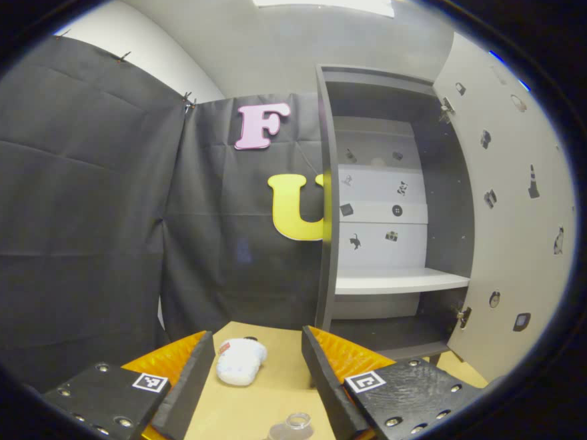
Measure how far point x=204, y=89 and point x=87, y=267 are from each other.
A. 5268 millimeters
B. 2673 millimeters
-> B
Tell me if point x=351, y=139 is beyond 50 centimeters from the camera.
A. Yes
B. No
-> A
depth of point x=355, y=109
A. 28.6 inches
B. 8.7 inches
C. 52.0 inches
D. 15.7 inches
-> A
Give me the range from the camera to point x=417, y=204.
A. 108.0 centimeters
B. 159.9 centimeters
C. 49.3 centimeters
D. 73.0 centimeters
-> D
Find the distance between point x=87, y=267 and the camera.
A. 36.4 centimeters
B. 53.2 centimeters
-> B
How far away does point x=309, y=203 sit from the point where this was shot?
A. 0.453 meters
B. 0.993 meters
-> B
